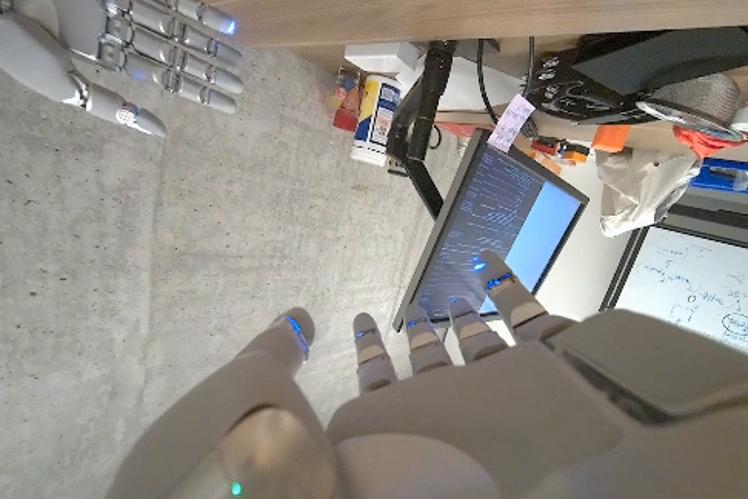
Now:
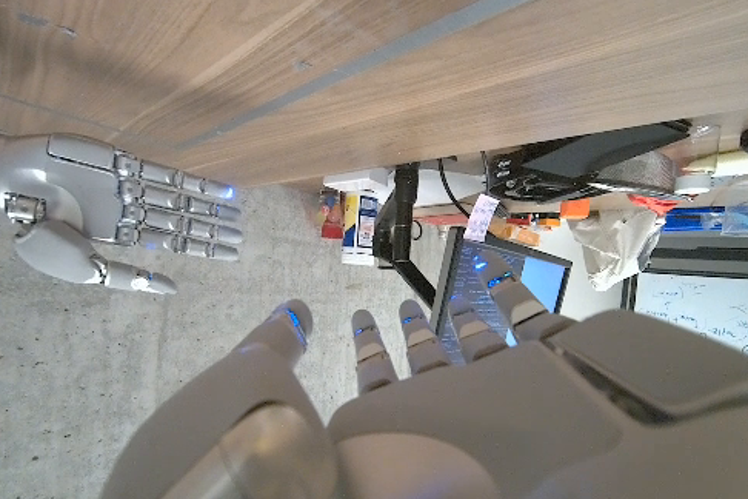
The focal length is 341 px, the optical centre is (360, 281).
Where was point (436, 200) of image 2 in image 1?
[463, 105]
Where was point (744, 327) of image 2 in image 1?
[734, 296]
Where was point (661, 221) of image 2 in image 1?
[694, 171]
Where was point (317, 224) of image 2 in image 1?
[330, 109]
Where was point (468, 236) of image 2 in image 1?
[492, 143]
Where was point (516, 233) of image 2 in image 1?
[539, 159]
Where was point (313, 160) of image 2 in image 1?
[336, 18]
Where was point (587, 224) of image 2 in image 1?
[616, 160]
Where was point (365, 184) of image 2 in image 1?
[391, 63]
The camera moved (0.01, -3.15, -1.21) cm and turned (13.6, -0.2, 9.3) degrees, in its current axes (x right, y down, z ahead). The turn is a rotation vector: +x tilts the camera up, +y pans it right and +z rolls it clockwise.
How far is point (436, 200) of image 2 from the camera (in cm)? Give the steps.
Match in image 1: (463, 105)
Lens distortion: small, but non-square pixels can throw off triangulation
Depth: about 106.3 cm
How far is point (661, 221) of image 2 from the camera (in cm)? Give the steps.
Match in image 1: (694, 171)
Lens distortion: small, but non-square pixels can throw off triangulation
Depth: about 101.9 cm
